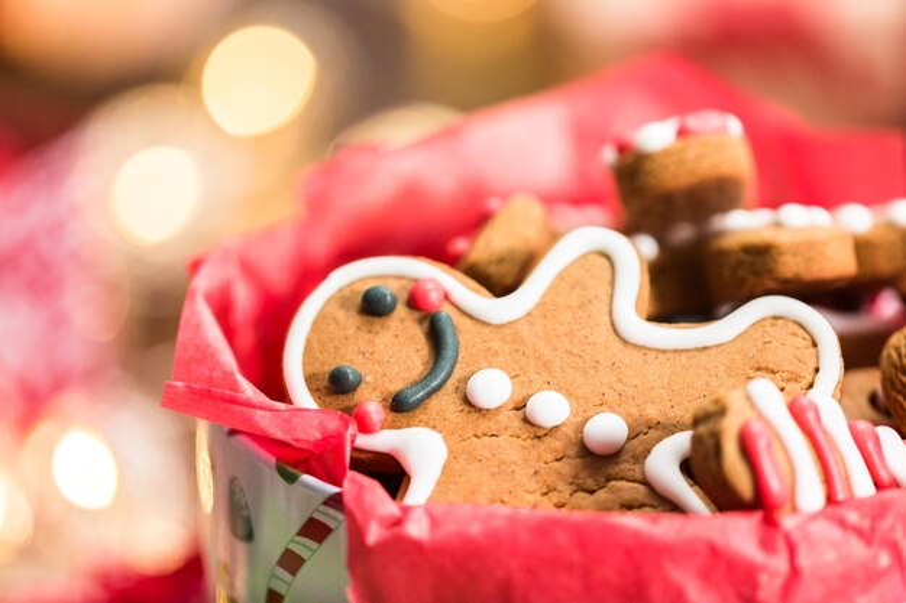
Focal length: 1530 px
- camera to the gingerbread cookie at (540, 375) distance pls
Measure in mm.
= 264
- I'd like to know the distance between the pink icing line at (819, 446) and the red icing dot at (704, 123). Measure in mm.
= 92
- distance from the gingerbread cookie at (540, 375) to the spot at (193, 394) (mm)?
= 59
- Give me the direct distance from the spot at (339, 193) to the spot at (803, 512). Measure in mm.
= 145
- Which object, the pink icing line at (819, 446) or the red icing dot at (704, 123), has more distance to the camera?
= red icing dot
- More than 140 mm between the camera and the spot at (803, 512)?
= Yes
